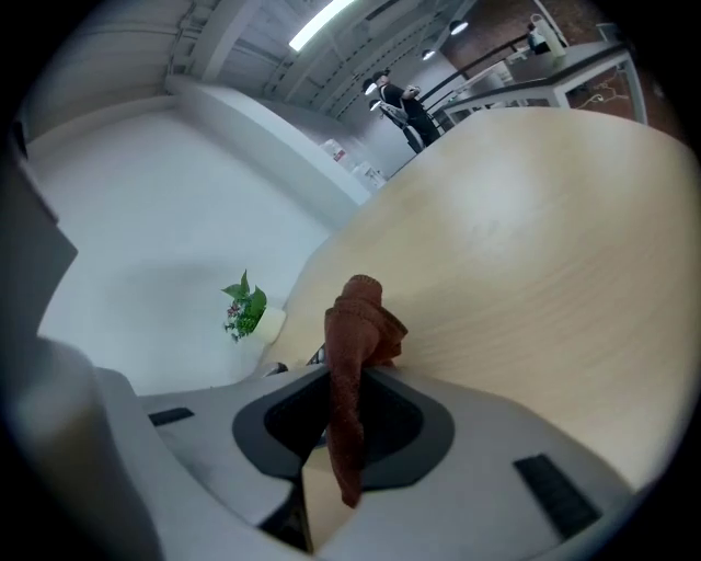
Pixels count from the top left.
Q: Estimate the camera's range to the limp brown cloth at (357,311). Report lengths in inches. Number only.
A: 4.2
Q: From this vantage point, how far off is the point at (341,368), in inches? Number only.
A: 3.6
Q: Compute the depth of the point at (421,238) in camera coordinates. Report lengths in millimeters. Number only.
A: 222
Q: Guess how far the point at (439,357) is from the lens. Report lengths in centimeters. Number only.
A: 11.5
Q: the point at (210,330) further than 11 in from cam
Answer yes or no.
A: Yes
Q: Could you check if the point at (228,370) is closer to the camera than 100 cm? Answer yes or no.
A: Yes
